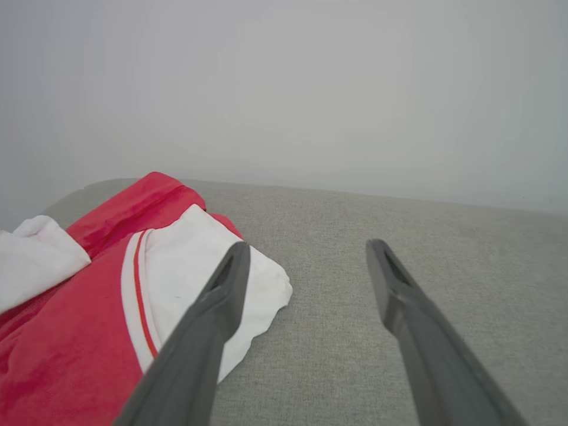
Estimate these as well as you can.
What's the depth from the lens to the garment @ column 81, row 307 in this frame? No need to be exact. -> 22 cm
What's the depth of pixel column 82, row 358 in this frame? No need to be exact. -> 21 cm
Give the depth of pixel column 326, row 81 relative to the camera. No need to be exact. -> 48 cm
